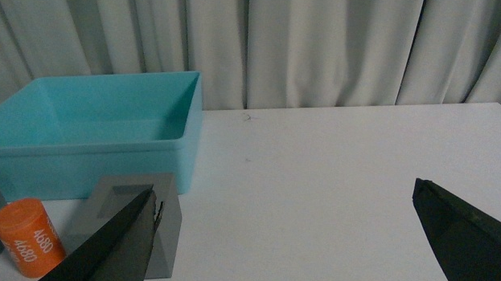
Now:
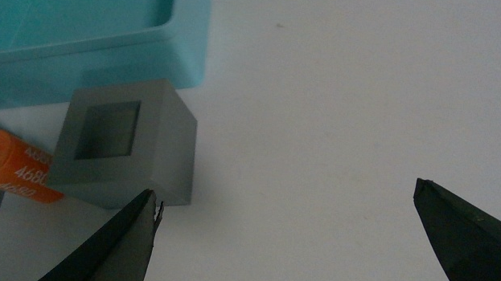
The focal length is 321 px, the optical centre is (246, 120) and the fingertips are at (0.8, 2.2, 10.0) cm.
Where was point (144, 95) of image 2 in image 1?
[156, 181]
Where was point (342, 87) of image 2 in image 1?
[291, 199]
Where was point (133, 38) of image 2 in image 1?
[153, 146]
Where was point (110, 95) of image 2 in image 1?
[130, 180]
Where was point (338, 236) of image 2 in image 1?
out of view
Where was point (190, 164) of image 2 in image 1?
[175, 245]
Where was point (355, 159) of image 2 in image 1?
[301, 245]
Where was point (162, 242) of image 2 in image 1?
out of view
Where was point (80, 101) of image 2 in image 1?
[106, 181]
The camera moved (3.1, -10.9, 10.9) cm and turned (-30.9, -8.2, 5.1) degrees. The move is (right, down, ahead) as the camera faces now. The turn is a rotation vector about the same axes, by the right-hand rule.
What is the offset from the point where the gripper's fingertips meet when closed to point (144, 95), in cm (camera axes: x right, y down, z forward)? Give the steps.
In image 1: (156, 181)
Lens distortion: small
Corrected for the turn = (156, 181) rotated by (30.9, 8.2, -5.1) degrees = (200, 9)
Parallax in y = 9 - 95 = -86 px
Pixels from centre = 9 - 120 = -111 px
Depth = (focal length * move down - pixels from centre * move ahead) / parallax = (321 * (-10.9) - (-111) * 10.9) / (-86) = (-3498.9 - (-1209.9)) / (-86) = -2289 / (-86) = 26.6 cm
Right of the camera = (x - centre x) * depth / focal length = (144 - 246) * 26.6 / 321 = -8.5 cm
Down from the camera = (y - centre y) * depth / focal length = (95 - 120) * 26.6 / 321 = -2.1 cm
From the fingertips = (right, down, depth) - fingertips = (-8.5, -2.1, 26.6) - (0.8, 2.2, 10.0) = (-9.3, -4.3, 16.6) cm
Would closing now pinch that exact spot? no
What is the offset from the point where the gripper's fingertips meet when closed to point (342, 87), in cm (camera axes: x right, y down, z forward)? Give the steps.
In image 1: (291, 199)
Lens distortion: small
Corrected for the turn = (291, 199) rotated by (30.9, 8.2, -5.1) degrees = (341, 14)
Parallax in y = 14 - 87 = -73 px
Pixels from centre = 14 - 120 = -106 px
Depth = (focal length * move down - pixels from centre * move ahead) / parallax = (321 * (-10.9) - (-106) * 10.9) / (-73) = (-3498.9 - (-1155.4)) / (-73) = -2343.5 / (-73) = 32.1 cm
Right of the camera = (x - centre x) * depth / focal length = (342 - 246) * 32.1 / 321 = 9.6 cm
Down from the camera = (y - centre y) * depth / focal length = (87 - 120) * 32.1 / 321 = -3.3 cm
From the fingertips = (right, down, depth) - fingertips = (9.6, -3.3, 32.1) - (0.8, 2.2, 10.0) = (8.8, -5.5, 22.1) cm
Would closing now pinch that exact spot? no
